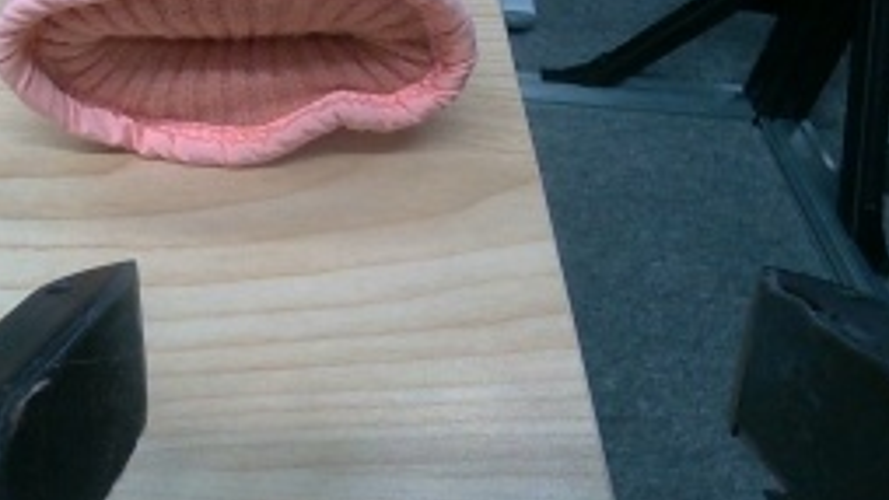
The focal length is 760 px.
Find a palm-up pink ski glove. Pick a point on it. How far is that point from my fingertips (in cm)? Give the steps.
Where the fingertips would meet: pixel (422, 316), depth ≈ 11.2 cm
Palm-up pink ski glove: pixel (232, 19), depth ≈ 15.3 cm
Ahead = object depth - fingertip depth = 15.3 - 11.2 = 4.1 cm
Right of the fingertips ≈ -3.5 cm
Down from the fingertips ≈ -5.7 cm
Distance = √(ahead² + right² + down²) = √(4.1² + (-3.5)² + (-5.7)²) = 7.8 cm
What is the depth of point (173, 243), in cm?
16.0
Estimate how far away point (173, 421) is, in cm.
13.2
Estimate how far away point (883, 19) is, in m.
1.02
